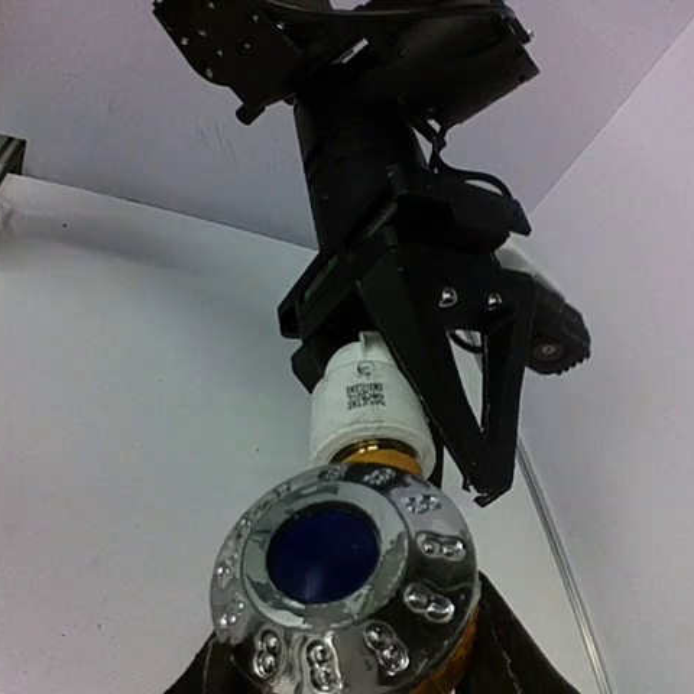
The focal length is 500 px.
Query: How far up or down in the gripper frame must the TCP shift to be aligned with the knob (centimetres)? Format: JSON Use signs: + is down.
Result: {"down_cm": -2.2}
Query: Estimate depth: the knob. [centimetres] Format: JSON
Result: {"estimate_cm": 7.8}
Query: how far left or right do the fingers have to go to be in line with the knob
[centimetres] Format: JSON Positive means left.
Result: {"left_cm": 0.6}
